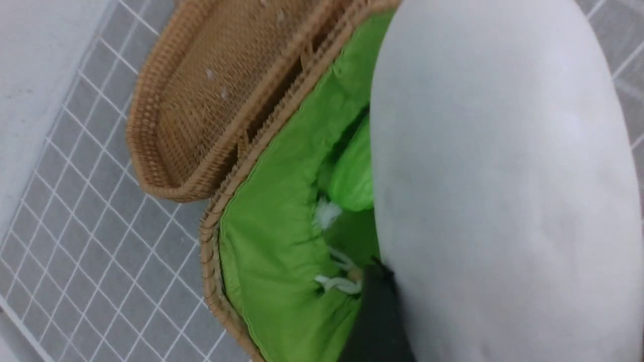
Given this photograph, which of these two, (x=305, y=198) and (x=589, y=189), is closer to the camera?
(x=589, y=189)

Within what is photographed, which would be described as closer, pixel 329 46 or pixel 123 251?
pixel 329 46

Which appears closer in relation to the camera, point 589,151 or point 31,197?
point 589,151

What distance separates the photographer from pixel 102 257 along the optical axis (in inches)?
20.93

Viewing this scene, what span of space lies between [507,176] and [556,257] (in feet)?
0.052

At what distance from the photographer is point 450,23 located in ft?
0.303

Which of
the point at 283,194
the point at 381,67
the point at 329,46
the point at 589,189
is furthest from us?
the point at 283,194

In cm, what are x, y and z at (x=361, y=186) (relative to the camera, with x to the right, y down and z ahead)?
(2.7, 0.0, 32.9)

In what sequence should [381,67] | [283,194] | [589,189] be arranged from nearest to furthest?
[589,189] < [381,67] < [283,194]

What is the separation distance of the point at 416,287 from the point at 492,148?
0.105 feet

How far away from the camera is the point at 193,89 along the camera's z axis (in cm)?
42.7

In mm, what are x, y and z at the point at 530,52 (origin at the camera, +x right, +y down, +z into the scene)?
(38, -25, 85)

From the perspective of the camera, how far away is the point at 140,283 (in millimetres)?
505

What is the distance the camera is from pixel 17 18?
1.478ft

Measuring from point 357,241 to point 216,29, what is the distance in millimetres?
238

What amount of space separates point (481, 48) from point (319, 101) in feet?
0.643

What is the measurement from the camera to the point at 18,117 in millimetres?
524

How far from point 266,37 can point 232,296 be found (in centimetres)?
21.7

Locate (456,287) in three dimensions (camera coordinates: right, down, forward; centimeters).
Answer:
(2.5, 1.9, 8.6)

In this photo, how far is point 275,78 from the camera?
1.016 ft

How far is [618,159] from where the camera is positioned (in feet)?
0.277

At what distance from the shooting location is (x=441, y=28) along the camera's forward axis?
9.3cm
